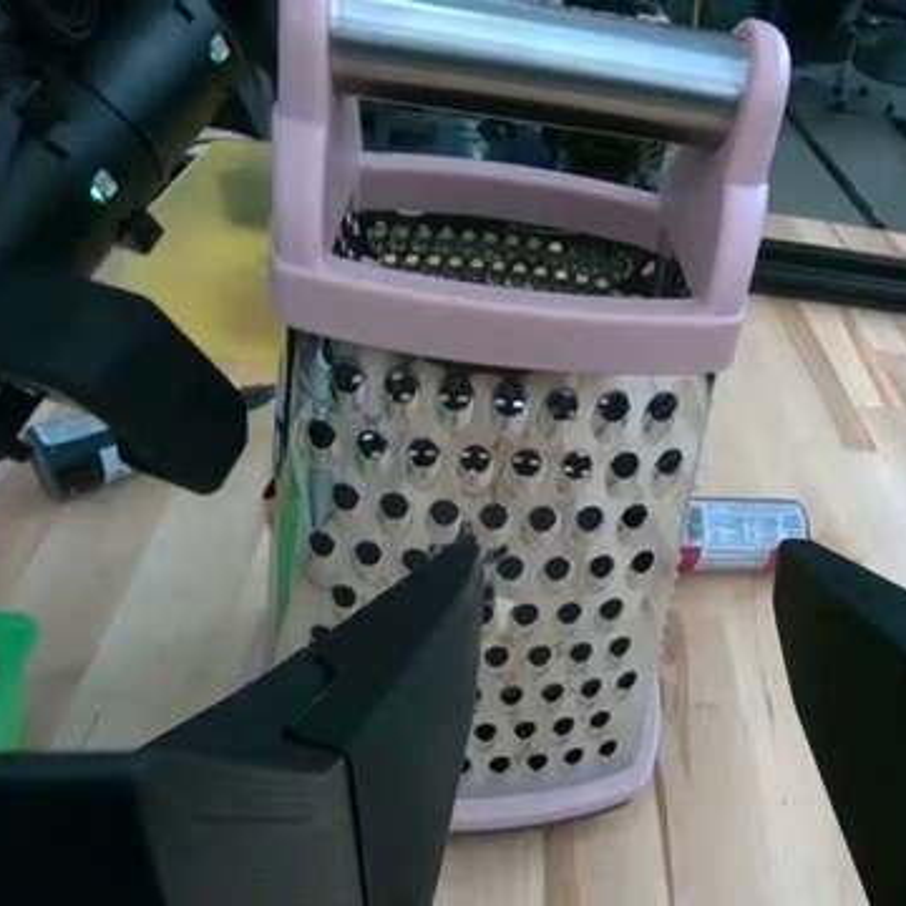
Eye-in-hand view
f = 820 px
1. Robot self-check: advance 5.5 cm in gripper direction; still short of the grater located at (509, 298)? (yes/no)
yes
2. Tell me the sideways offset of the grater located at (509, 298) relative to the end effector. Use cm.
2.4 to the left
